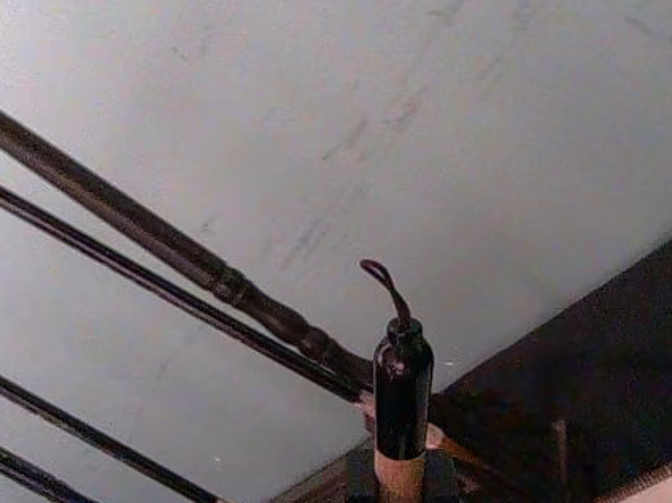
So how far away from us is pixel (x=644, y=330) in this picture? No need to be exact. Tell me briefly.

About 0.32 metres.

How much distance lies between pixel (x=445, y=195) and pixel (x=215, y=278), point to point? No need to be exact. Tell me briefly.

Approximately 0.19 metres.

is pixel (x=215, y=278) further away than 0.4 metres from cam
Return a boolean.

False

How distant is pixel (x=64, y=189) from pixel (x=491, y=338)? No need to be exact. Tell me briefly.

0.32 metres or so.

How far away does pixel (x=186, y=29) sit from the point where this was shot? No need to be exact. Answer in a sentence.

It's roughly 0.35 metres from the lens.

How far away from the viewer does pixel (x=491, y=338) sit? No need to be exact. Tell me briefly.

Estimated at 0.45 metres.

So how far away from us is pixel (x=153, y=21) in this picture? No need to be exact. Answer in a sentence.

The depth is 0.35 metres.

